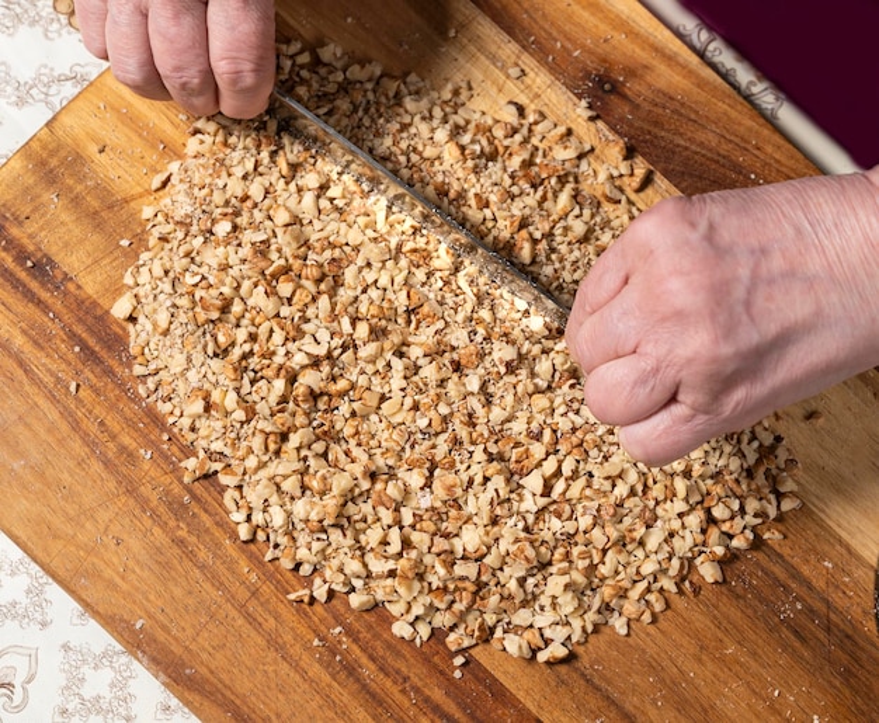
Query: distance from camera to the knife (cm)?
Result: 53.7
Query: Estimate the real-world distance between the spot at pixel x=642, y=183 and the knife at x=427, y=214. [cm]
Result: 8.6
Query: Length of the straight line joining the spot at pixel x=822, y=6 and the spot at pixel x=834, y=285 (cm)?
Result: 13.1
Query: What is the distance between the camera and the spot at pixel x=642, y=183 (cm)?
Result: 55.9
